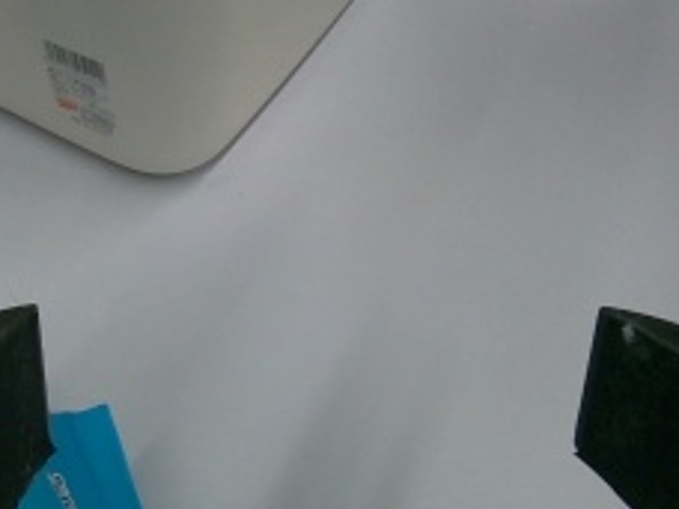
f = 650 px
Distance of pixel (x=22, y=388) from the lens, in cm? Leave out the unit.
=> 8.6
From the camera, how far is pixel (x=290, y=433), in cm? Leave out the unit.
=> 21.6
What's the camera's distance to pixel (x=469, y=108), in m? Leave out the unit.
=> 0.326
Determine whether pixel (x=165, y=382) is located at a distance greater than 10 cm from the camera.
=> Yes.
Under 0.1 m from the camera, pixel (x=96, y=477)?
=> No.
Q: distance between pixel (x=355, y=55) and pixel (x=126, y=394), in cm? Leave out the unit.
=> 20.8
